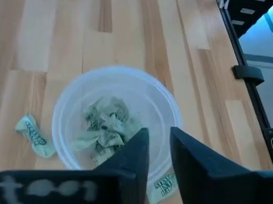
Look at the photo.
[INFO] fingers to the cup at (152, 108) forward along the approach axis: 7.7 cm
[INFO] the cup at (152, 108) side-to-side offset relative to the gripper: 0.3 cm left
